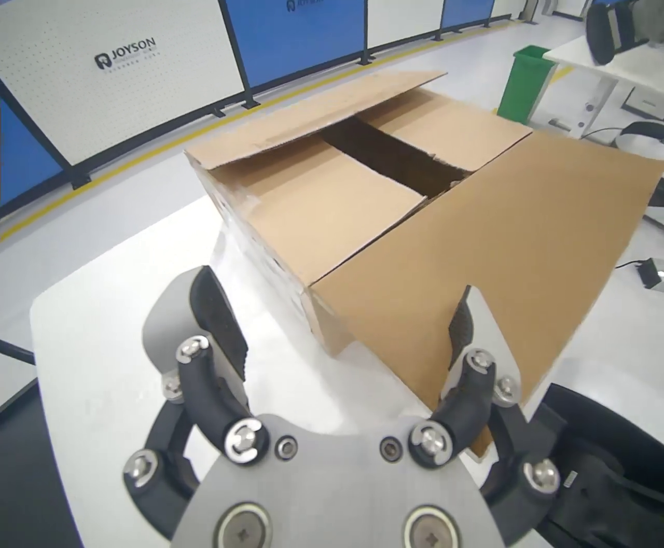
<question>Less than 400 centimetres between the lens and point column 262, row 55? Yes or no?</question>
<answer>yes</answer>
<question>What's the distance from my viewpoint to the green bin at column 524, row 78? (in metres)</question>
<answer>approximately 1.432 metres</answer>
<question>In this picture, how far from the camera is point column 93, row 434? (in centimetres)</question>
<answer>approximately 25.8 centimetres</answer>
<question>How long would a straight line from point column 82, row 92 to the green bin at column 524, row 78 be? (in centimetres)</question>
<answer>approximately 288.3 centimetres</answer>
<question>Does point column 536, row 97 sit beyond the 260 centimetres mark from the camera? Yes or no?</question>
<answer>no</answer>
